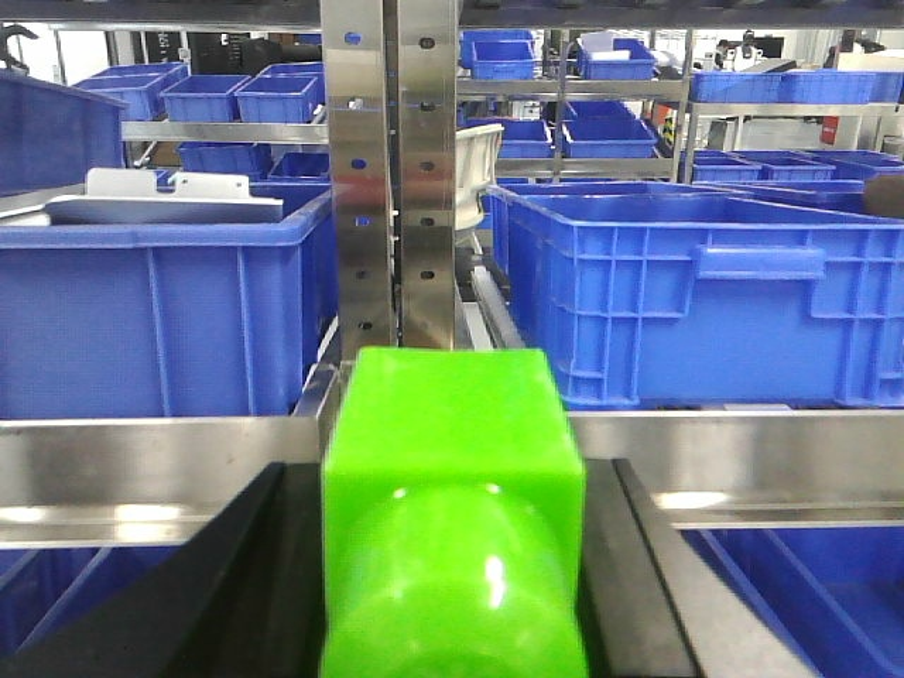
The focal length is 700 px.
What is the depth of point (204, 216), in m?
0.622
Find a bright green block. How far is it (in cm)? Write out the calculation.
Location: (449, 465)
Opposite edges: (324, 513), (582, 513)
Apparent size = 582 - 324 = 258 px
Actual size ~ 3.0 cm
Distance = focal length * actual size / apparent size = 700 * 3.0 / 258 = 8.1 cm
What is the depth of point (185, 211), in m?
0.625
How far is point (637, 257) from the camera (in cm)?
55.3
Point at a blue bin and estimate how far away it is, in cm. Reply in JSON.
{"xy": [705, 290], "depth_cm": 56.5}
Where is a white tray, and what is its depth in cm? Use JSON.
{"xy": [170, 197], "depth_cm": 63.1}
